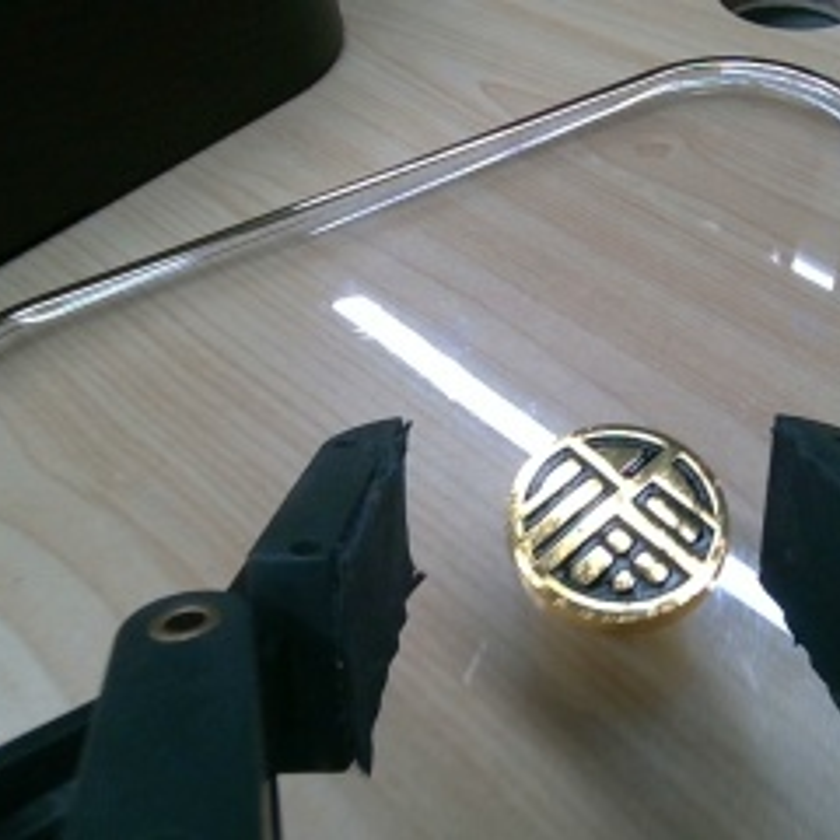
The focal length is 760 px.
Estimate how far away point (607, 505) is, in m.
0.11
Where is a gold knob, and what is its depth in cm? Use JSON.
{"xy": [617, 526], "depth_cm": 11.2}
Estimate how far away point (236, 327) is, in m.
0.18
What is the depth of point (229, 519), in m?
0.15
